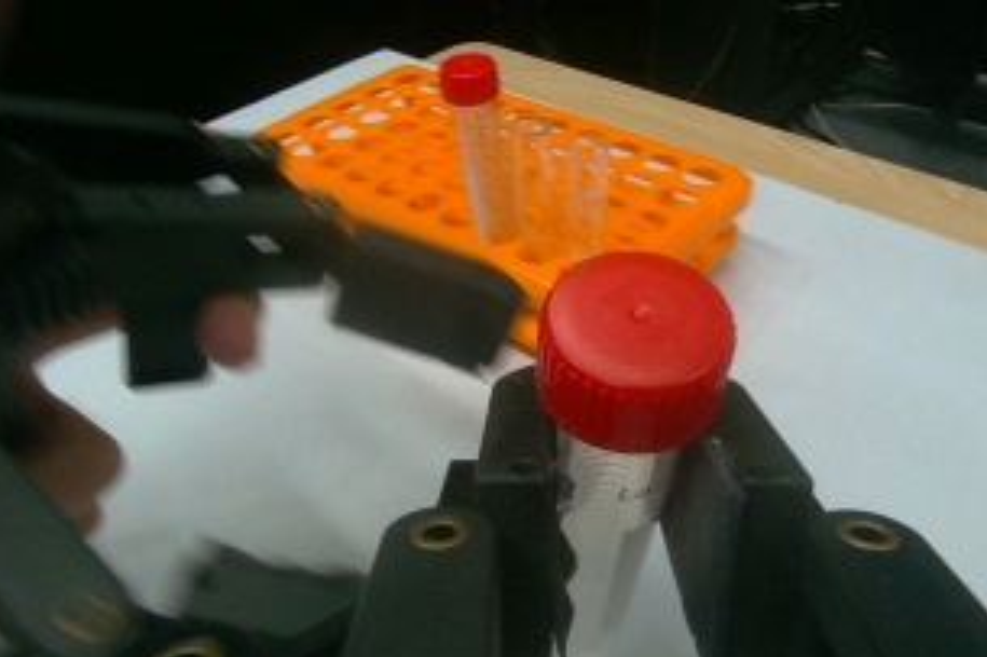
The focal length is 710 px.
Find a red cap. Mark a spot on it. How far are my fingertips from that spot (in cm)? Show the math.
Where the fingertips would meet: pixel (597, 428), depth ~ 11.2 cm
Red cap: pixel (635, 318), depth ~ 7.8 cm
Forward = object depth - fingertip depth = 7.8 - 11.2 = -3.4 cm
Right of the fingertips ~ 0.2 cm
Down from the fingertips ~ -1.4 cm
Straight-line distance = sqrt(forward**2 + right**2 + down**2) = sqrt((-3.4)**2 + 0.2**2 + (-1.4)**2) = 3.7 cm
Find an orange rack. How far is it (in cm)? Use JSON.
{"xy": [370, 140], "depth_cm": 37.0}
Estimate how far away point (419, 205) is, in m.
0.326
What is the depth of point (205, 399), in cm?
30.4
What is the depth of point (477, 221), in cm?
28.6
